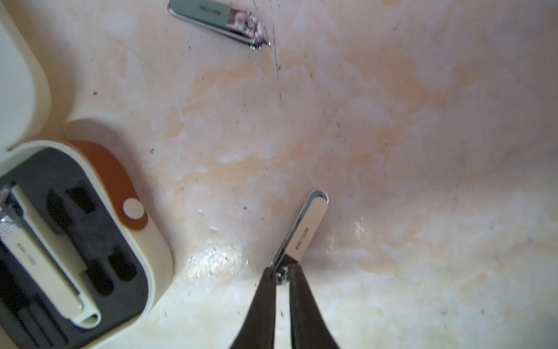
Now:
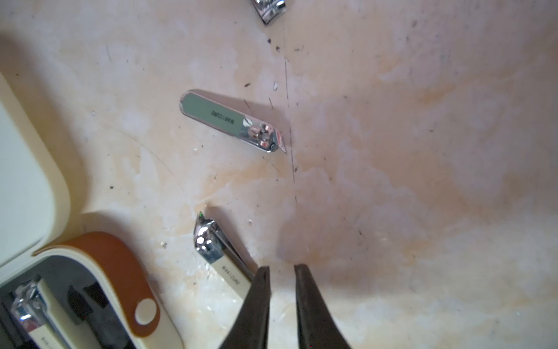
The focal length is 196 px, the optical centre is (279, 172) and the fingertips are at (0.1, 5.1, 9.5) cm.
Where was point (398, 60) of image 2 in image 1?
out of view
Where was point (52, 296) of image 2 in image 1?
[28, 201]
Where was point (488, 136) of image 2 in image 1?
[441, 33]
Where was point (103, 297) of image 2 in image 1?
[87, 199]
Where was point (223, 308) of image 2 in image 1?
[213, 210]
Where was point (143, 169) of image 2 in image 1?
[129, 73]
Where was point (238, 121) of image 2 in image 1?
[225, 11]
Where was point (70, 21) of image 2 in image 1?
out of view
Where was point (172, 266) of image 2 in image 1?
[160, 172]
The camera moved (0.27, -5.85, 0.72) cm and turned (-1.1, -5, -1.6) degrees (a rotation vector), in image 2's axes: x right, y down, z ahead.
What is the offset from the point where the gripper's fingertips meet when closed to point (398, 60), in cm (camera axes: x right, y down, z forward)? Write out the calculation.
Same point in image 1: out of view, so can't triangulate
Depth by eye ≈ 9.8 cm
Right of the camera ≈ 6.0 cm
Down from the camera ≈ -5.2 cm
From the fingertips = (right, down, depth) - fingertips = (6.0, -5.2, 9.8) - (0.1, 5.1, 9.5) = (5.9, -10.3, 0.3) cm
If I closed now, would that point be between the fingertips? no
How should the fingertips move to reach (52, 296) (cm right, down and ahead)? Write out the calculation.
Same point in image 1: (28, 201)
Lens distortion: small
Without the rotation = (28, 201) rotated by (1.1, 5, 1.6) degrees = (69, 188)
Parallax in y = 188 - 296 = -108 px
Pixels from centre = 188 - 172 = 16 px
Depth = (focal length · move down - pixels from centre · move ahead) / parallax = (196 · (-5.85) - 16 · 0.72) / (-108) = (-1146.6 - 11.52) / (-108) = -1158.12 / (-108) = 10.7 cm
Right of the camera ≈ -12.4 cm
Down from the camera ≈ 6.3 cm
From the fingertips = (right, down, depth) - fingertips = (-12.4, 6.3, 10.7) - (0.1, 5.1, 9.5) = (-12.5, 1.2, 1.2) cm
If I closed now, would that point be between the fingertips? no
